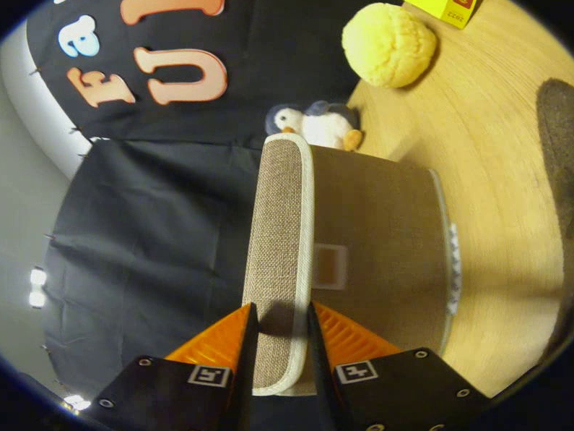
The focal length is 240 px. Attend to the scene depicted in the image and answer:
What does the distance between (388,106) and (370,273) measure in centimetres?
34.4

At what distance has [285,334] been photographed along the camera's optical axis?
127 mm

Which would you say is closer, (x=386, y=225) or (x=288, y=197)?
(x=288, y=197)

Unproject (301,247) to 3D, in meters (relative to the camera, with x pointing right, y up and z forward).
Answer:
(0.009, -0.023, 0.145)

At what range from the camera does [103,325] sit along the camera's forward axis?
686mm

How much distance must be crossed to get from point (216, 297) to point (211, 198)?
45.3 centimetres

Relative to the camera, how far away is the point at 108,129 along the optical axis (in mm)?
913

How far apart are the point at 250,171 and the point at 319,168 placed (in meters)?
0.79

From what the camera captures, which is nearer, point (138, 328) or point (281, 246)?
point (281, 246)

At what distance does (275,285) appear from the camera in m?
0.14

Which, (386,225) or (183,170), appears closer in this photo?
(386,225)

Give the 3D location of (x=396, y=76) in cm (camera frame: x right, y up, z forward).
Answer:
(15.2, 21.4, 24.3)

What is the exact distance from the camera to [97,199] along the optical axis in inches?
34.71

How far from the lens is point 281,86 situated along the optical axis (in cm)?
63.7

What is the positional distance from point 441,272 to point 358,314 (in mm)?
103

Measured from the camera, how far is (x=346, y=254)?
0.569ft

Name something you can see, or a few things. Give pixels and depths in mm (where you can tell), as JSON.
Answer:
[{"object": "yellow ball", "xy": [388, 44], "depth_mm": 199}, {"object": "counter", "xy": [497, 154]}, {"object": "small penguin toy", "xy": [319, 124], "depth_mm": 456}, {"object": "storage box", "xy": [381, 241], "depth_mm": 186}]

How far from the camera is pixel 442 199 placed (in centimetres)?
22.5
